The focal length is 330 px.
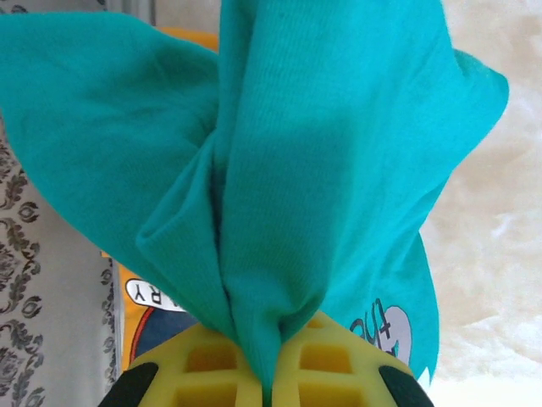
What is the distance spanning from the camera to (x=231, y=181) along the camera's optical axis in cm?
6.4

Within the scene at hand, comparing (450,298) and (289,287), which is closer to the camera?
(289,287)

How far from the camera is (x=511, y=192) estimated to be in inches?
8.26

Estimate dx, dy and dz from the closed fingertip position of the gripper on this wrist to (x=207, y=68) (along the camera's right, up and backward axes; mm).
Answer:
(-25, 92, -46)

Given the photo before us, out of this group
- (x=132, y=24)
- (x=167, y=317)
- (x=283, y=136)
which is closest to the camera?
(x=283, y=136)

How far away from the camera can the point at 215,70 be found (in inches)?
5.50

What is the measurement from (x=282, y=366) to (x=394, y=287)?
102 mm

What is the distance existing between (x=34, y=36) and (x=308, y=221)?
0.133 m

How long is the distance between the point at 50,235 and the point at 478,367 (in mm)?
297

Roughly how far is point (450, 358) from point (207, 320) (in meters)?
0.214

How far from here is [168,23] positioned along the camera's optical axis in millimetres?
234

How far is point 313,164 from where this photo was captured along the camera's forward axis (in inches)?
2.53

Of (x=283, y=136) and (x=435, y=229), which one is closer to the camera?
(x=283, y=136)

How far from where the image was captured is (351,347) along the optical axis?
0.070 metres

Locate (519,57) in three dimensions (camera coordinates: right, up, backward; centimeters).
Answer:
(15.9, 9.3, -20.6)

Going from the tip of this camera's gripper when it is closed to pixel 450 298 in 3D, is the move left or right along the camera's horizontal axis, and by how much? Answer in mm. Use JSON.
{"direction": "right", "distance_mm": 121}

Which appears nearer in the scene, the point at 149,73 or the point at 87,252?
the point at 149,73

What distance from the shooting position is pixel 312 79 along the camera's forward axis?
0.198ft

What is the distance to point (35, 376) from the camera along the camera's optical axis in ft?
0.688

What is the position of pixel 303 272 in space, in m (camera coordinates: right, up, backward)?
(0.007, -0.013, -0.065)

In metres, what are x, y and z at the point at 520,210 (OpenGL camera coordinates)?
(0.162, -0.003, -0.210)

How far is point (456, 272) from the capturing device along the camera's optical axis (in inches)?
8.49

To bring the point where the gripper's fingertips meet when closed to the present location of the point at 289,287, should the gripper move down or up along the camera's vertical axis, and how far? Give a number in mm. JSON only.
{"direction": "up", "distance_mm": 18}

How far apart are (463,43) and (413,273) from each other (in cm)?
15.6

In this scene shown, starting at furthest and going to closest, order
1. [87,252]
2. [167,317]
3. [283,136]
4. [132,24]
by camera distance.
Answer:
1. [87,252]
2. [167,317]
3. [132,24]
4. [283,136]

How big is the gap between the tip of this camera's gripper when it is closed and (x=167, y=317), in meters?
0.141

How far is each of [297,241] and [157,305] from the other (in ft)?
0.578
